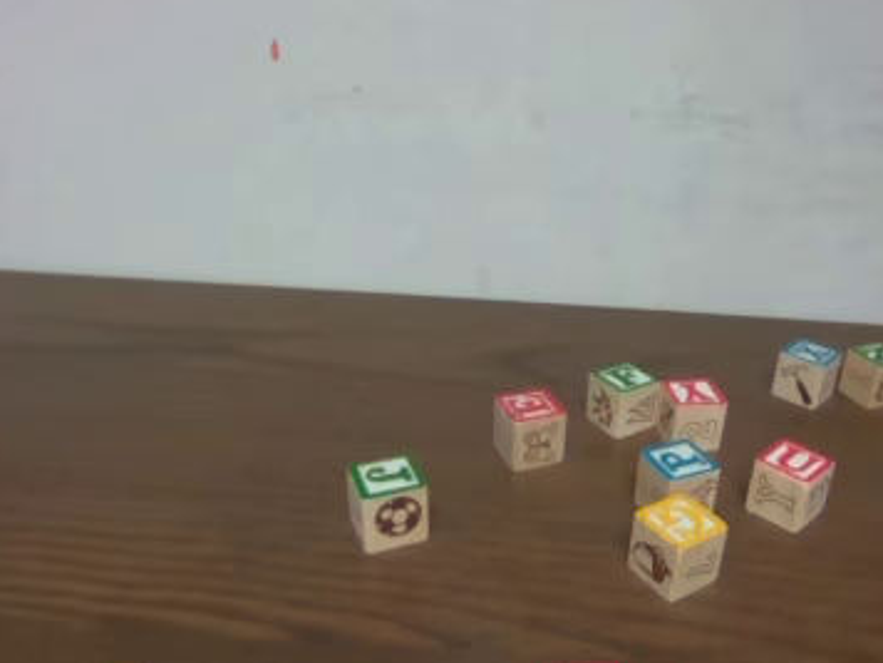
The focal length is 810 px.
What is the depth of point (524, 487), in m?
0.415
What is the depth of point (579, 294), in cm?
61.9
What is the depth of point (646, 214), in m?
0.587
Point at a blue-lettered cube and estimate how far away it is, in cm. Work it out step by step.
Position in the image: (680, 470)
Edges: (638, 472), (720, 474)
Size in pixels = sqrt((720 - 638)^2 + (474 - 472)^2) = 82 px
True size ≈ 3.9 cm
Depth = focal length * true size / size in pixels = 810 * 3.9 / 82 = 38.5 cm
